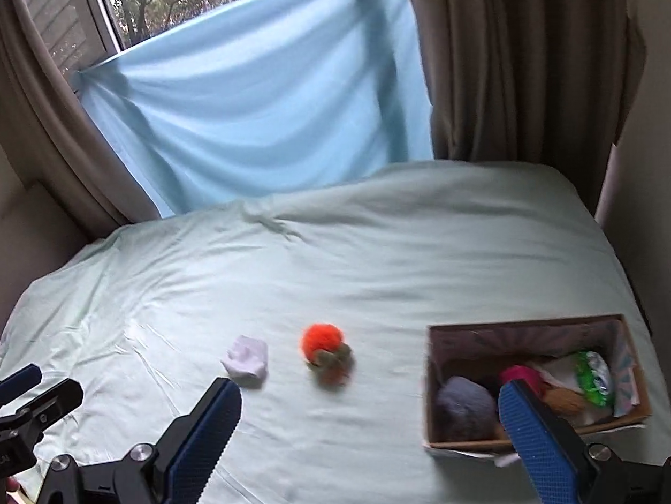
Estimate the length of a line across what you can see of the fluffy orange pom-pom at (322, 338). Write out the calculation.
Actual size ≈ 7.2 cm
Endpoints: (301, 349), (340, 330)
Apparent size = √((340 - 301)² + (349 - 330)²) = 43 px
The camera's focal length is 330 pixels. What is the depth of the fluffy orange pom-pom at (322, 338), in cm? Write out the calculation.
Distance = focal length × actual size / apparent size = 330 × 7.2 / 43 = 55.3 cm
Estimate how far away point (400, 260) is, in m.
0.67
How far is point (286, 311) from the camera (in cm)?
65.1
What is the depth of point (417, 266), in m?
0.65
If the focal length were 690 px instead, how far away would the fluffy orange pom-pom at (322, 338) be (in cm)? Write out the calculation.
Distance = focal length × actual size / apparent size = 690 × 7.2 / 43 = 115.5 cm
